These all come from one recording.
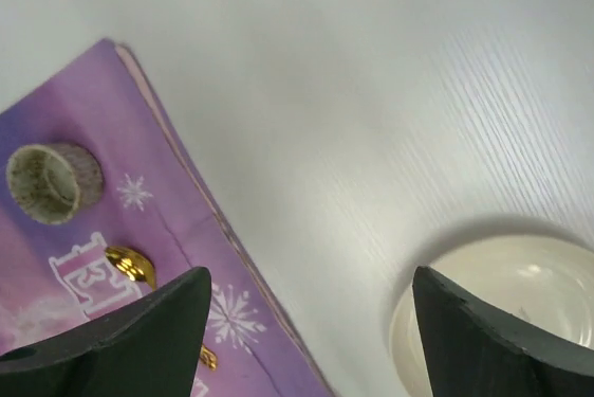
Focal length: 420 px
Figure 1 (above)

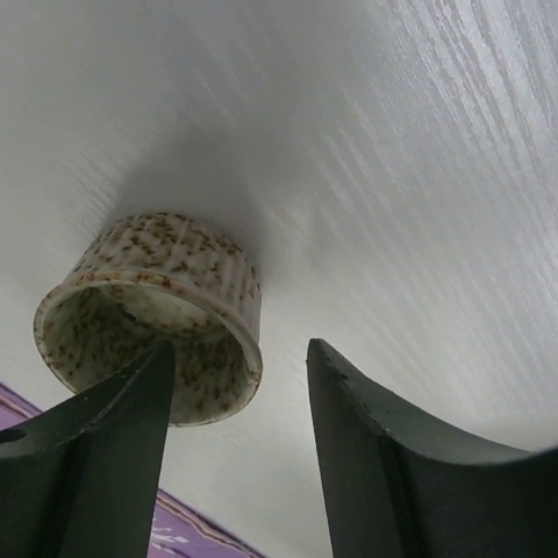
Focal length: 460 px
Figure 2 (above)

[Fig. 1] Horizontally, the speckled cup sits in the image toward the left.
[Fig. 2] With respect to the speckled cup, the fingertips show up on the right side of the frame.
